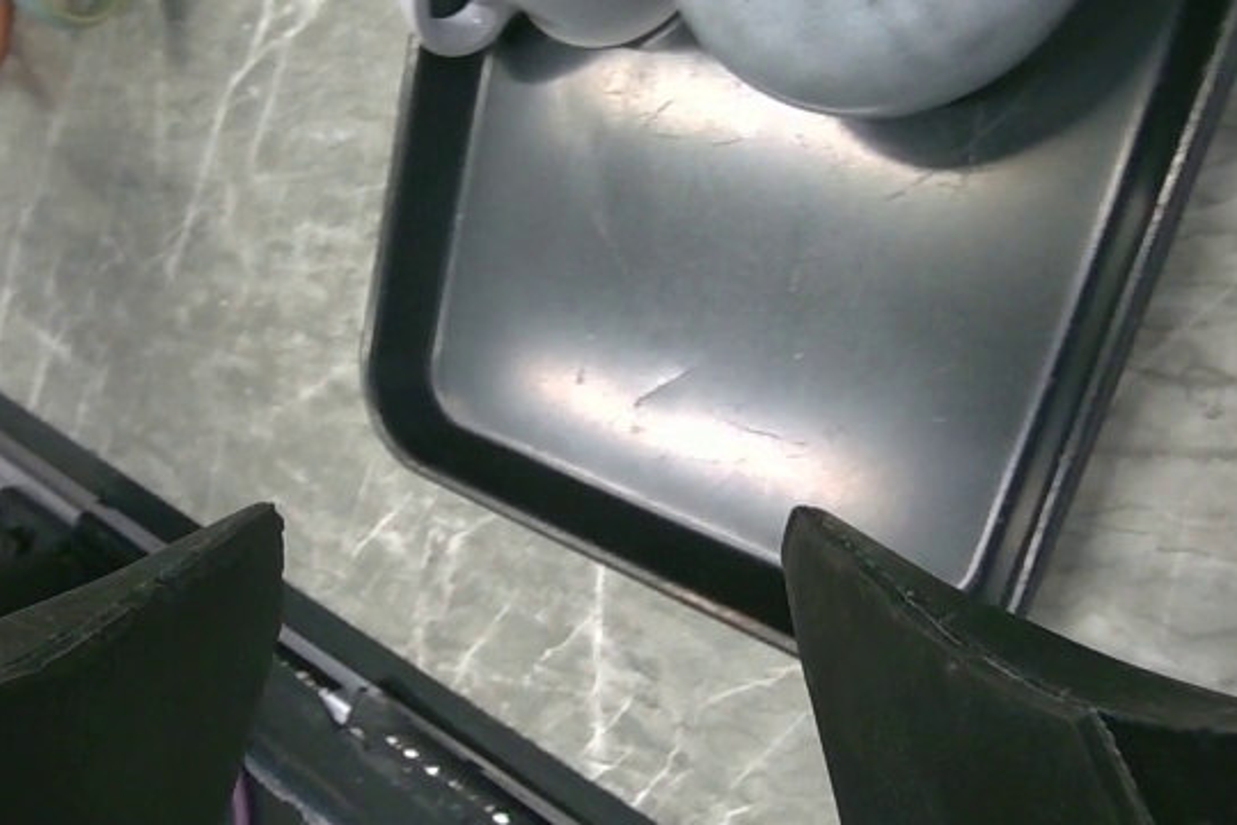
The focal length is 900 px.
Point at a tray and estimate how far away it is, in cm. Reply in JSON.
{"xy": [681, 308], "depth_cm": 29.4}
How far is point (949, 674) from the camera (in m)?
0.085
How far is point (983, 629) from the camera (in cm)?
9.1
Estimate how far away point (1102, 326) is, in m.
0.214
